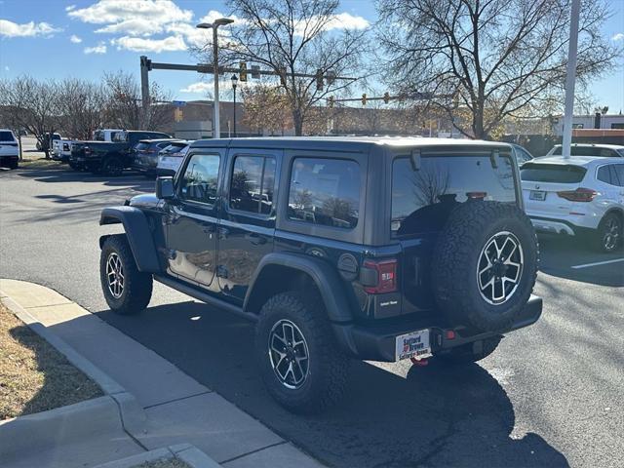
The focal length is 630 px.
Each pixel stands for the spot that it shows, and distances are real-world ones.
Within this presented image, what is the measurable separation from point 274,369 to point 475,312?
150 cm

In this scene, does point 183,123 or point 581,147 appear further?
point 183,123

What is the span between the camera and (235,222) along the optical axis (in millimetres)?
5066

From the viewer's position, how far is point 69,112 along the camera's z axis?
126ft

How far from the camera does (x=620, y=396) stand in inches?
186

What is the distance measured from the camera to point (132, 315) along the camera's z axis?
21.8 ft

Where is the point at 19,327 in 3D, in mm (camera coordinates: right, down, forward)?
(-2673, 852, 5762)

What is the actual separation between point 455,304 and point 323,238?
0.98 m

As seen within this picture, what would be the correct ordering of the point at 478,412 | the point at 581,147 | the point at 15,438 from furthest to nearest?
1. the point at 581,147
2. the point at 478,412
3. the point at 15,438

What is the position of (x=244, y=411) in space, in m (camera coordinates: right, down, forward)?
(-0.48, 1.26, 4.45)

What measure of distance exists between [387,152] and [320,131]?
28.9 metres

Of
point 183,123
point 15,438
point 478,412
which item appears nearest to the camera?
point 15,438

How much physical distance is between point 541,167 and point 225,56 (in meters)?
19.2

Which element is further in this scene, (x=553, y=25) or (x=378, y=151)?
(x=553, y=25)

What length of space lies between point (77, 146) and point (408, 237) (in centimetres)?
2599

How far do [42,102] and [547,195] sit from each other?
35.0 meters

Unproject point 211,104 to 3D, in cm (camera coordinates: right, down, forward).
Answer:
(-1180, -1510, 7356)

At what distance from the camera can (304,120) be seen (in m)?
30.2

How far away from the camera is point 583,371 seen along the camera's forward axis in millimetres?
5188

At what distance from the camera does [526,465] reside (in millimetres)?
3732

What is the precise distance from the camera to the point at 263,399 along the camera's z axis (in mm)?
4672

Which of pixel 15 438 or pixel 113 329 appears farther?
pixel 113 329

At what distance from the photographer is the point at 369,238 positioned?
13.1 ft
